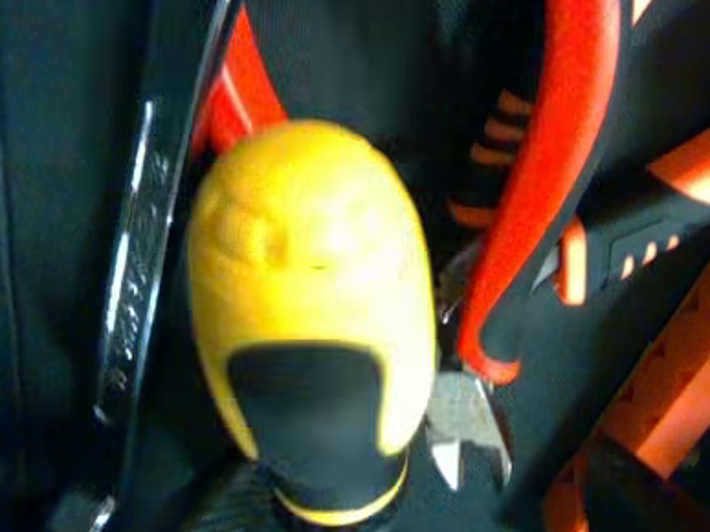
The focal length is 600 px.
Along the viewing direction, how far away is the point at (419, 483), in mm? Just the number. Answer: 141
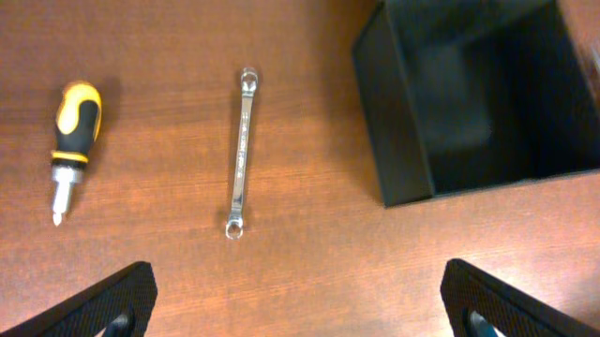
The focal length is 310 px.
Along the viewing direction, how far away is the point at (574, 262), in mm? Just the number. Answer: 340
